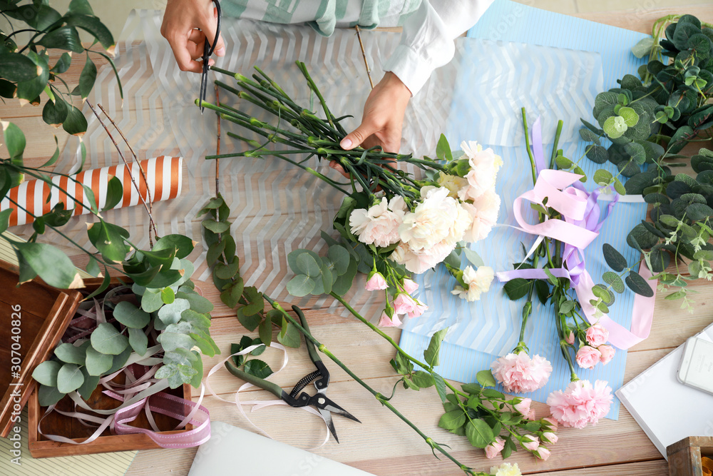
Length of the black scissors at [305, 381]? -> ~182 millimetres
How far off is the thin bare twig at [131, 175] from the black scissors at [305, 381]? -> ~324 millimetres
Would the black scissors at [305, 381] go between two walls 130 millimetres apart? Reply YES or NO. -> YES
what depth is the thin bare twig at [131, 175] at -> ~662 millimetres
